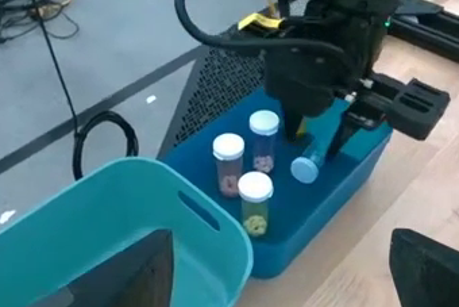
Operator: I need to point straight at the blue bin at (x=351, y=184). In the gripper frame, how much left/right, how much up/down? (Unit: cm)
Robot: right: 8.1 cm, down: 8.1 cm
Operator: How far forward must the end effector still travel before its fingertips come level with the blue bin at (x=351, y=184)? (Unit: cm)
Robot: about 25.5 cm
